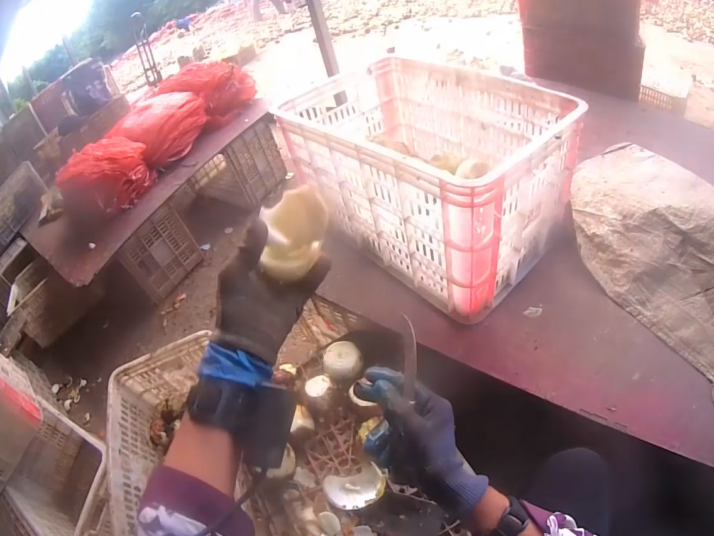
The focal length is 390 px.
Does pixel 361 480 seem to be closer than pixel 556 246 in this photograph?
Yes

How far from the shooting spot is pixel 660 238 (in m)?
0.476

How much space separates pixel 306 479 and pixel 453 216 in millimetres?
446

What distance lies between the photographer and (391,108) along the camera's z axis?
78.4cm

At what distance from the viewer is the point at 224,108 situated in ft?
4.149

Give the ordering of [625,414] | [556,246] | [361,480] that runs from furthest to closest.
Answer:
[556,246]
[361,480]
[625,414]

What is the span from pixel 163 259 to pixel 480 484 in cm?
118.3

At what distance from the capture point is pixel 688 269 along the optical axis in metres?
0.431

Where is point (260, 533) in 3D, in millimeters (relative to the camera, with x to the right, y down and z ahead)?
(-192, 506, 597)

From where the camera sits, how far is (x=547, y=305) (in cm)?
54.6

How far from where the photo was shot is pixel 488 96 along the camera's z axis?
1.956 ft

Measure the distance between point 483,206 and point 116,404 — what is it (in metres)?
0.876

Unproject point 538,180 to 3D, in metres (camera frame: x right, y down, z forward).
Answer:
(0.252, -0.124, 0.488)

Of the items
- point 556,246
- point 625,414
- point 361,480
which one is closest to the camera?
point 625,414

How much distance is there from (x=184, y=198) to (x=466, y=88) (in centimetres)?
135.9

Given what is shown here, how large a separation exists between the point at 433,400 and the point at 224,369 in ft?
0.614

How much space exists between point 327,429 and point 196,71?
1325 mm

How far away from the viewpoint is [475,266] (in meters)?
0.487

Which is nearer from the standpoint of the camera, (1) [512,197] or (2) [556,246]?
(1) [512,197]

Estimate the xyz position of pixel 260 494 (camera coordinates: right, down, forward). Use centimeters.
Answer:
(-16.0, 36.4, 53.5)

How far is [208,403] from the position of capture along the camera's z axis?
266mm

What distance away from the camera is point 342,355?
0.619 metres
